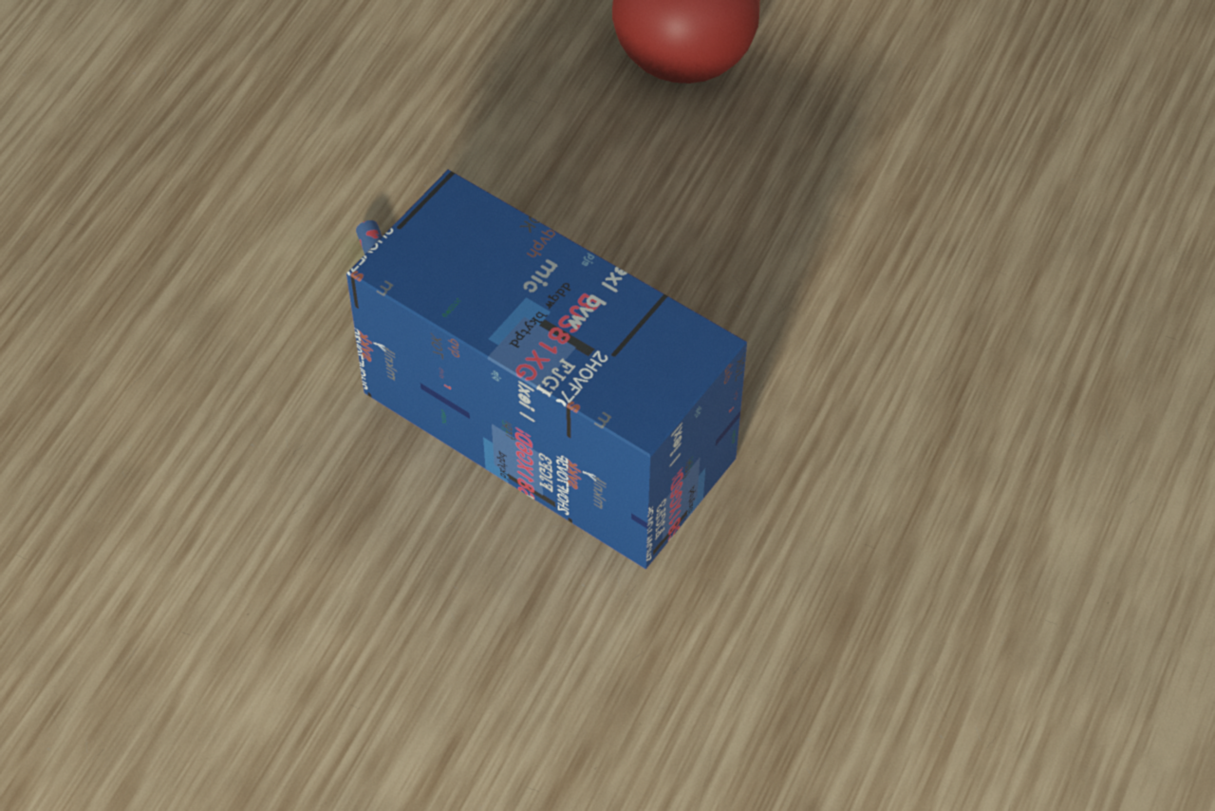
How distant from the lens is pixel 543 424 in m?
0.922

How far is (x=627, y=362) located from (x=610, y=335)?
0.047 feet

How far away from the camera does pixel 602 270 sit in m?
0.935

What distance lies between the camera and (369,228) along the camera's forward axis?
1044 millimetres

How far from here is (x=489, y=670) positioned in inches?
36.76

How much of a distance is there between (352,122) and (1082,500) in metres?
0.383

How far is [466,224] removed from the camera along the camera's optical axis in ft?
3.108

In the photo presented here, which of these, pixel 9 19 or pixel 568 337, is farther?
pixel 9 19

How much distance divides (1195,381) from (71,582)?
49.0cm

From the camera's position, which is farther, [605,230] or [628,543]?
[605,230]

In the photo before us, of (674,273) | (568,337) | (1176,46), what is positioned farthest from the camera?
(1176,46)

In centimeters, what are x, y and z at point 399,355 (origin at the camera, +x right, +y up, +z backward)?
(-8.6, 2.1, -95.9)

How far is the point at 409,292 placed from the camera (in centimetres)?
92.8

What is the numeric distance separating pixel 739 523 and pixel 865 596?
6.1cm

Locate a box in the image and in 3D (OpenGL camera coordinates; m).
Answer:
(548, 366), at (-0.023, 0.015, -0.909)

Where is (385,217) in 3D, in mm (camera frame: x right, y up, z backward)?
(-102, 86, -1061)

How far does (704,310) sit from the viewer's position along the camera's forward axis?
103.3 cm

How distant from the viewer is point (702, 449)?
94.0 cm
